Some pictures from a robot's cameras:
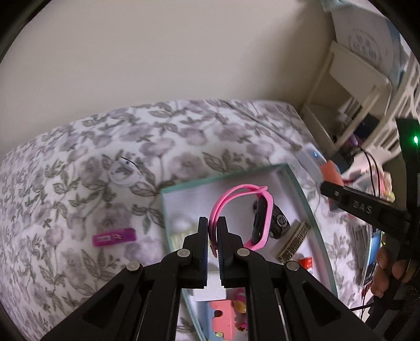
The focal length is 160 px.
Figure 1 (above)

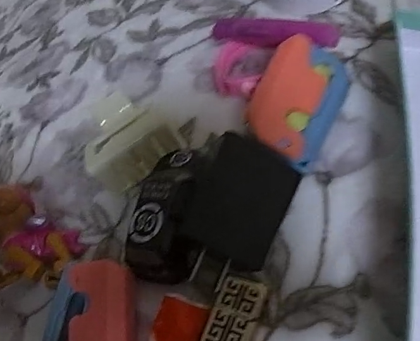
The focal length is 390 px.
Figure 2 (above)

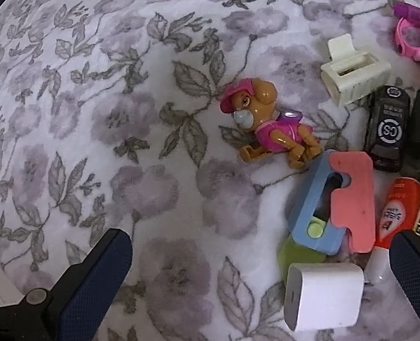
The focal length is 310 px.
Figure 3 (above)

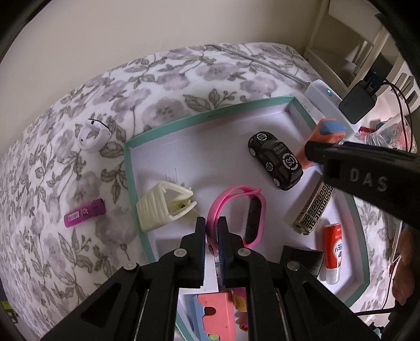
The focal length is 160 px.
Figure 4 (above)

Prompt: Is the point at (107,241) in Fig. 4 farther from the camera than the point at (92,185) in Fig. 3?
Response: No.

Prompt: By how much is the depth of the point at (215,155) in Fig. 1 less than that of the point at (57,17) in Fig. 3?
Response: 0.086 m.

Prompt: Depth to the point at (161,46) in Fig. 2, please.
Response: 0.291 m.

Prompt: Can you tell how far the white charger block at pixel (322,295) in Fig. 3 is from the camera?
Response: 0.158 m.

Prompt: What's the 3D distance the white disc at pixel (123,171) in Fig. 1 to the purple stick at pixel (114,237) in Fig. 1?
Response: 0.124 m.

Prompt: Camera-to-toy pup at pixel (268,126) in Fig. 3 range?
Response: 0.208 m.

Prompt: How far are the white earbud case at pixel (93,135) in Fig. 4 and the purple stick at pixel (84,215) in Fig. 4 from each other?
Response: 0.129 m.

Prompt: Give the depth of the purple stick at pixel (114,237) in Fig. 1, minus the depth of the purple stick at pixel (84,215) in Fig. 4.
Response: 0.050 m.

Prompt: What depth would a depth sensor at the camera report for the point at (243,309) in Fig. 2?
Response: 0.156 m.

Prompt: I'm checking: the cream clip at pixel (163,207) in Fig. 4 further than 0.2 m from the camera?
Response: No.

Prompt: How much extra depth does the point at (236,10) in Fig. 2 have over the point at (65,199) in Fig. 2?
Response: 0.053 m.

